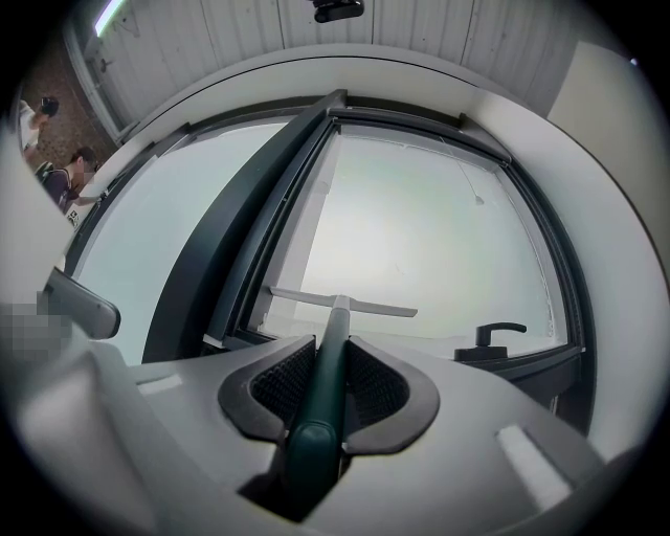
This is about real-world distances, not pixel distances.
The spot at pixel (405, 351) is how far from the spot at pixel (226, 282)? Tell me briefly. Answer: It comes to 0.218 metres.
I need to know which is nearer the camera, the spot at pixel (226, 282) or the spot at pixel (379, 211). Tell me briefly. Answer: The spot at pixel (226, 282).
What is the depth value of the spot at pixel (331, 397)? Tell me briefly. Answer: Roughly 0.066 metres from the viewpoint.
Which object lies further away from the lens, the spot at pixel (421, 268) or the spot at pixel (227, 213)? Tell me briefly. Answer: It's the spot at pixel (421, 268).
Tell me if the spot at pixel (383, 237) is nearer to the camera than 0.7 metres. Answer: Yep
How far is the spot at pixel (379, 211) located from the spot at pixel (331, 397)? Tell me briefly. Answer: It's about 0.356 metres.
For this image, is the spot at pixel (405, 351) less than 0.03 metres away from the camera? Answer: Nope
